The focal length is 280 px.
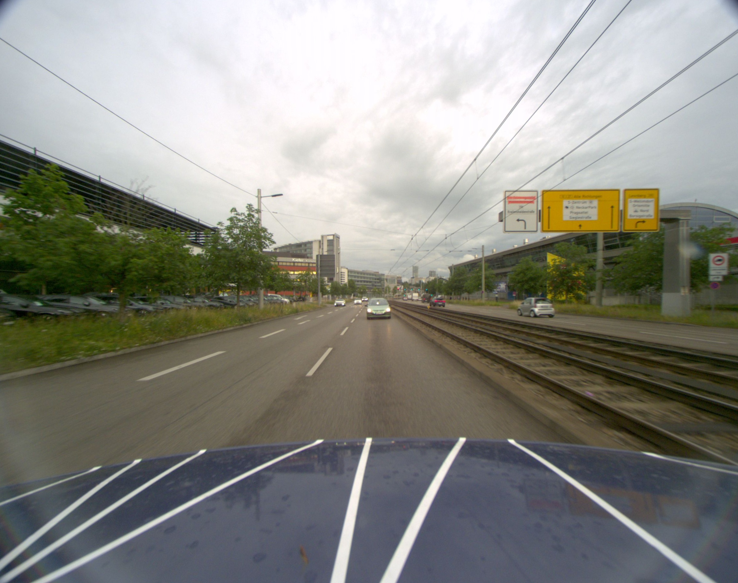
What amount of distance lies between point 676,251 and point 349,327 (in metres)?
21.8

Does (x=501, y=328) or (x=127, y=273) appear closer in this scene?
(x=127, y=273)

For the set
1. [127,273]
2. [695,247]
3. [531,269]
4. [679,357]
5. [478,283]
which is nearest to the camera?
[679,357]

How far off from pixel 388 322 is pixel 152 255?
12.1m

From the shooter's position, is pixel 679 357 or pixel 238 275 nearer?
pixel 679 357

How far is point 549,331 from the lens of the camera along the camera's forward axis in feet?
38.0

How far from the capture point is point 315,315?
88.1 feet

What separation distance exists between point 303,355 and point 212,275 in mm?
14051

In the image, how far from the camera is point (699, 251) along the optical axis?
63.9 feet

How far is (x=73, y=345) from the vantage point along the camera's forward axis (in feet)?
27.6

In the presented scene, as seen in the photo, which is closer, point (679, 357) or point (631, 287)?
point (679, 357)

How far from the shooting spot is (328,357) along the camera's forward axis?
25.3ft

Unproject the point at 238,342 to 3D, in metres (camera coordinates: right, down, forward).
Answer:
(-5.36, 2.11, 11.25)

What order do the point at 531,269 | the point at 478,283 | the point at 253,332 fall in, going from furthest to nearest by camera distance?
the point at 478,283
the point at 531,269
the point at 253,332

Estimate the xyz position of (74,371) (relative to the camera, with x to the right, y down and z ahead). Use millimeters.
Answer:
(-7712, 2112, 7213)

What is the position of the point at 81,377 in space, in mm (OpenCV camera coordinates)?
(-6903, 2067, 6598)

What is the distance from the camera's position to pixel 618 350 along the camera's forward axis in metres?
8.26

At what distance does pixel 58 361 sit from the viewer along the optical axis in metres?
7.41

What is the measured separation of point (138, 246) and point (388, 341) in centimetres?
1020

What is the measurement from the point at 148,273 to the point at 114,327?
2.28 metres

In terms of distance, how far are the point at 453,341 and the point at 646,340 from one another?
23.6 feet

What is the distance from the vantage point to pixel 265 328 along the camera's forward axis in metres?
16.7

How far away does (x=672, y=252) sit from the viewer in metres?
18.5
